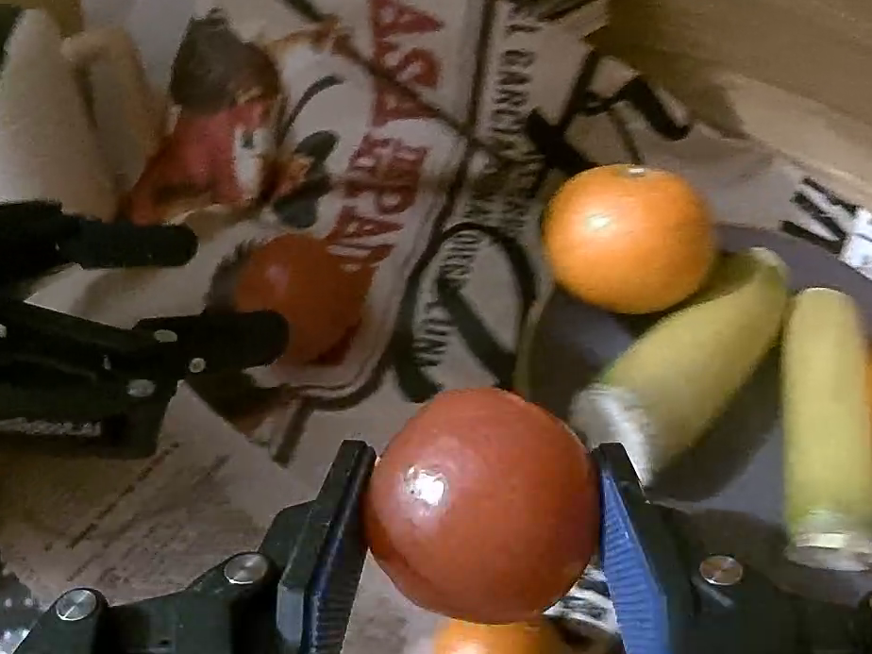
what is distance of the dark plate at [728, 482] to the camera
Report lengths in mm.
180 millimetres
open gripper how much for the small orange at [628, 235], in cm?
6.0 centimetres
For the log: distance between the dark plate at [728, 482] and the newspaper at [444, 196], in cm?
19.3 centimetres
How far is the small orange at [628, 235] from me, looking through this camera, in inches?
7.3 inches
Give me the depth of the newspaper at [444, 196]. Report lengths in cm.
29.3 centimetres
